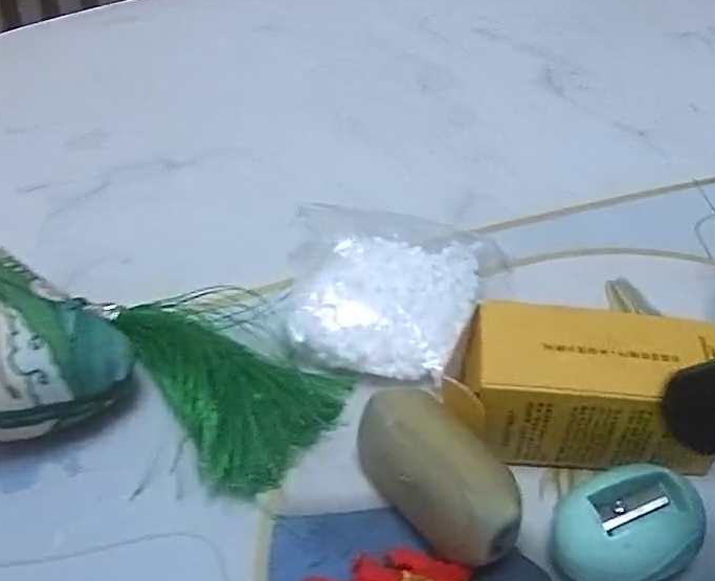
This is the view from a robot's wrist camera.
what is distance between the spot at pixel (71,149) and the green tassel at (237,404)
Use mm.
I'd say 178 mm.

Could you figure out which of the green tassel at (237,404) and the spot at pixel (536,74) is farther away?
It's the spot at pixel (536,74).

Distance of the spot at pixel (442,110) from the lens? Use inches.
Estimated at 13.5 in.

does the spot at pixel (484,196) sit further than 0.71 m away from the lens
No

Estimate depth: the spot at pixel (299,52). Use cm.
The camera is 38.9 cm from the spot at pixel (299,52).

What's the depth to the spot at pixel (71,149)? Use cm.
Estimated at 32.7 cm.

